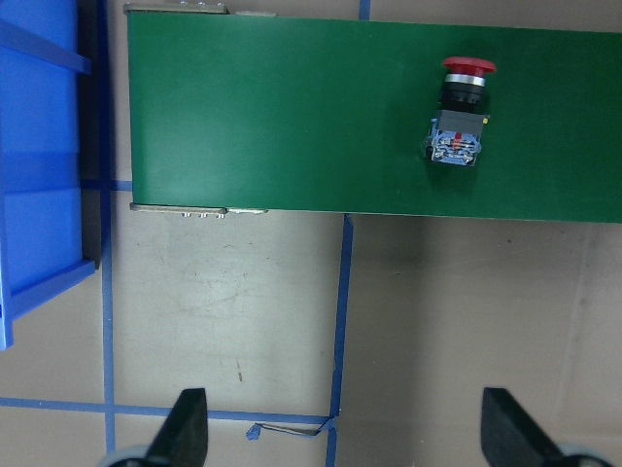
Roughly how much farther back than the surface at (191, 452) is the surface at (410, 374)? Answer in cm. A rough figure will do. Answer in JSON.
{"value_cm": 35}
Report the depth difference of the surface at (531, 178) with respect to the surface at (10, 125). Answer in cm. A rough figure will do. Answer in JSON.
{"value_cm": 5}
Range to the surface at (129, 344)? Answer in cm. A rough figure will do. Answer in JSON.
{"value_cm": 47}
